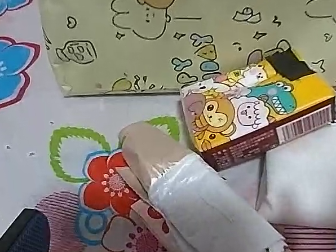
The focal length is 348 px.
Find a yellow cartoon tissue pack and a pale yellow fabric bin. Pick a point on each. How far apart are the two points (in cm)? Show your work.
Yellow cartoon tissue pack: pixel (258, 114), depth ≈ 16.7 cm
Pale yellow fabric bin: pixel (204, 18), depth ≈ 17.6 cm
Offset in the image plane ≈ 5.6 cm
Depth offset = 17.6 - 16.7 = 0.9 cm
Total distance = √(offset in the image plane² + depth offset²) = √(5.6² + 0.9²) = 5.7 cm
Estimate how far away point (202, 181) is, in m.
0.150
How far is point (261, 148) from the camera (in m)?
0.172
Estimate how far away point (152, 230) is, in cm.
15.2
